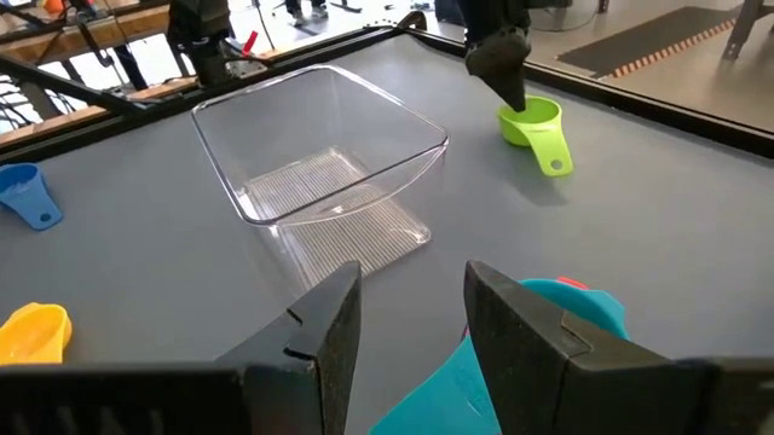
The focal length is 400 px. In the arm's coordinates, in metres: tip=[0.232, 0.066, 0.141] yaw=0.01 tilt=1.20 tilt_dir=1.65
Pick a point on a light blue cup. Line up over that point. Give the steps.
Light blue cup: pixel (448, 409)
Going straight down, the gripper lands at: (447, 426)
Gap right in the picture ≈ 0.001 m
Gap up in the picture ≈ 0.007 m
Picture right, in the arm's axes = (cos(yaw), sin(yaw)) = (cos(0.01), sin(0.01)) = (1.000, 0.010)
Picture up, in the arm's axes = (-sin(yaw), cos(yaw)) = (-0.010, 1.000)
Move = gap right × picture right + gap up × picture up = 0.001 × (1.000, 0.010) + 0.007 × (-0.010, 1.000) = (0.001, 0.007) m
Goal = tip + move = (0.232, 0.066) + (0.001, 0.007) = (0.233, 0.073) m
Distance to move = √(0.001² + 0.007²) = 0.007 m
Lined up already (within 0.02 m)? 0.007 < 0.02, so yes
